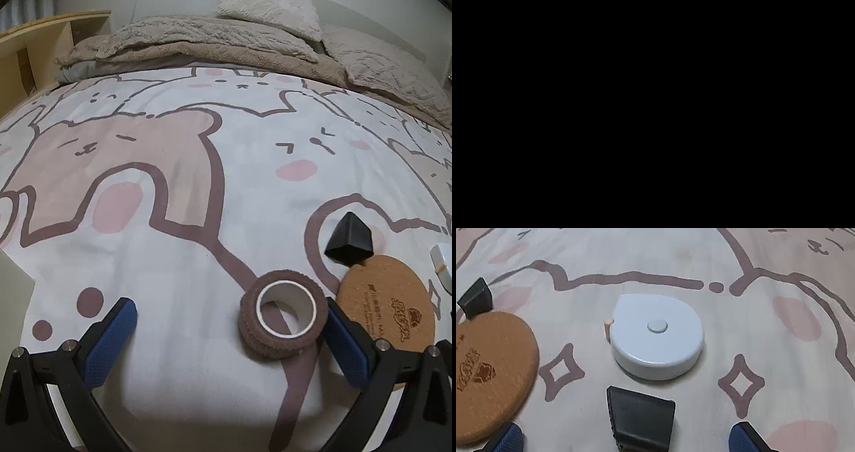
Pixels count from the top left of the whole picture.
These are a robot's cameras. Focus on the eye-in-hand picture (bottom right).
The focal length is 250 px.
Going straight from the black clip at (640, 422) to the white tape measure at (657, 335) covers 5.0 centimeters.
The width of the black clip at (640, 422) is 2.6 centimeters.
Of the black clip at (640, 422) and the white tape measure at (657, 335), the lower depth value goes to the black clip.
